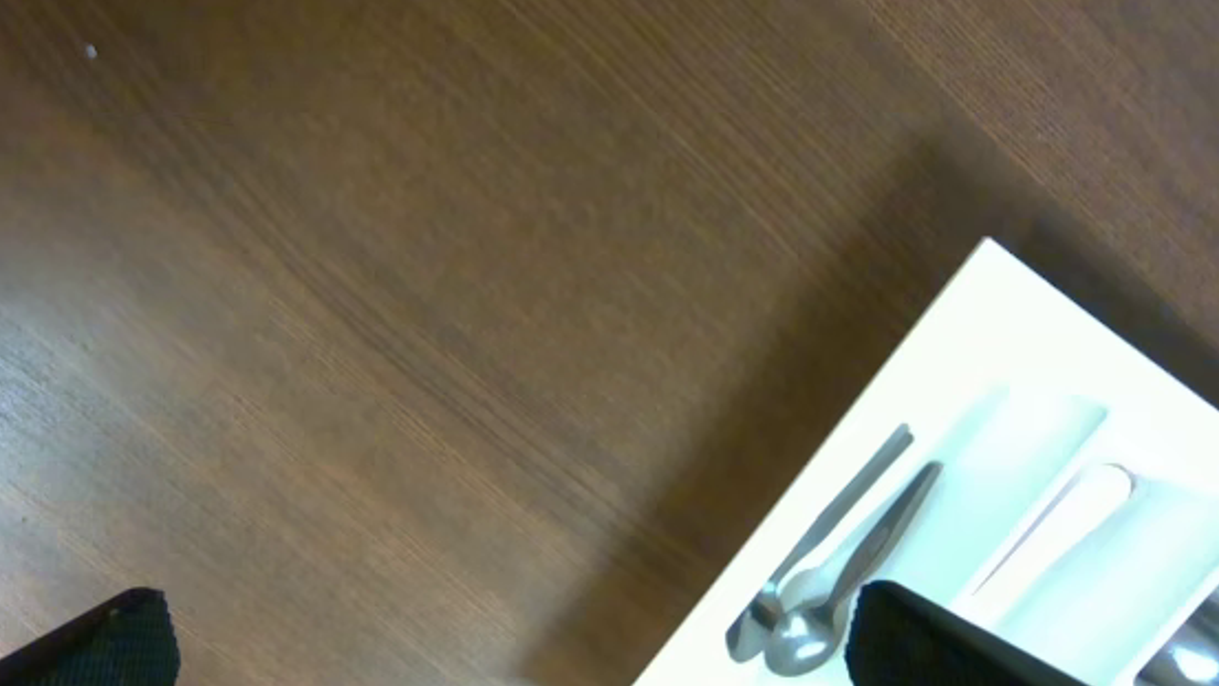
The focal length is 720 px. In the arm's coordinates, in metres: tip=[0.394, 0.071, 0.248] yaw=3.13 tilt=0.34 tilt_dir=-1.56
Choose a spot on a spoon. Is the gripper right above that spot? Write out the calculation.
Spoon: pixel (807, 634)
Going straight down, the gripper lands at: (520, 379)
Gap right in the image: about 0.145 m
Gap up in the image: about -0.125 m
Image right, in the arm's axes = (cos(yaw), sin(yaw)) = (cos(3.13), sin(3.13)) = (-1.000, 0.012)
Image up, in the arm's axes = (-sin(yaw), cos(yaw)) = (-0.012, -1.000)
Move = gap right * image right + gap up * image up = 0.145 * (-1.000, 0.012) + (-0.125) * (-0.012, -1.000) = (-0.143, 0.127) m
New position = tip + move = (0.394, 0.071) + (-0.143, 0.127) = (0.251, 0.198) m
Distance to move = sqrt((-0.143)^2 + 0.127^2) = 0.191 m
Lined up (within 0.02 m)? 0.191 >= 0.02, so no
